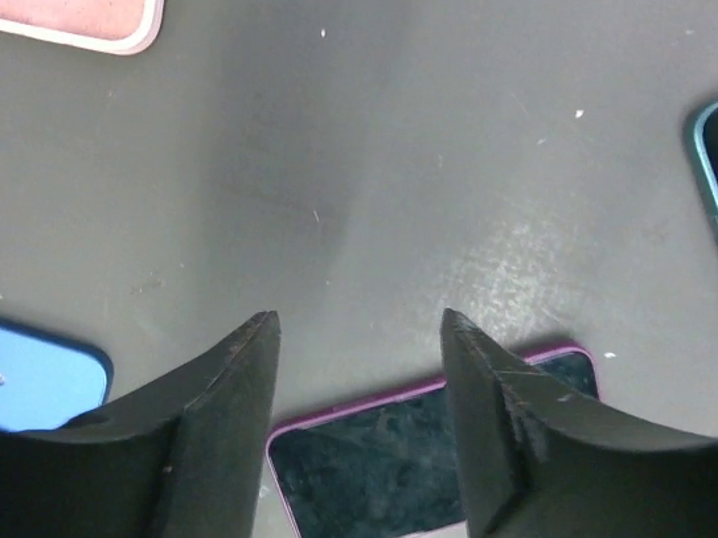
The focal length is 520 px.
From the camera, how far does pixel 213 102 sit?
7.58 inches

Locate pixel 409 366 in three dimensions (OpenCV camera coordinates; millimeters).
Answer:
(22, 42, 225)

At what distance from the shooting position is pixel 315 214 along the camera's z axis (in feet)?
0.675

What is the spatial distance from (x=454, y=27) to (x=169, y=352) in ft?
0.565

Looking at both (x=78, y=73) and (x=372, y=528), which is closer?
(x=78, y=73)

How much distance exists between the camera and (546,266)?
217 mm

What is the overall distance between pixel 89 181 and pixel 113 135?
20mm

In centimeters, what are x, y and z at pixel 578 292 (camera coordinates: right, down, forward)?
(9.4, 1.0, 22.2)

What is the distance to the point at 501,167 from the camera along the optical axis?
20.6 centimetres

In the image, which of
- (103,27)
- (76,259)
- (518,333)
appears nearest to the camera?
(103,27)

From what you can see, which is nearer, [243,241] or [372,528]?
[243,241]

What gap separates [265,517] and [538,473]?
20.4 cm

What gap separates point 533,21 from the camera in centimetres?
19.3

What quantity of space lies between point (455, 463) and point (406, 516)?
3.4 centimetres

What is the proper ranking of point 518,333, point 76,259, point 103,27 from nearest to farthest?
point 103,27 → point 76,259 → point 518,333

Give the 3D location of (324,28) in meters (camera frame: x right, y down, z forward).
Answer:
(-0.013, -0.089, 0.189)

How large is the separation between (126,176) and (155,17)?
0.194 ft

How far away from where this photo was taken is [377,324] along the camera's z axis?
8.62 inches

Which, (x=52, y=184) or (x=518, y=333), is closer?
(x=52, y=184)

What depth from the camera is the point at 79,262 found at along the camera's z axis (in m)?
0.204

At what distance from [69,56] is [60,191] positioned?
50 mm

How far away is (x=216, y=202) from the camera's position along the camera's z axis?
202 millimetres

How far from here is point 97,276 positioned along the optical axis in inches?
8.11
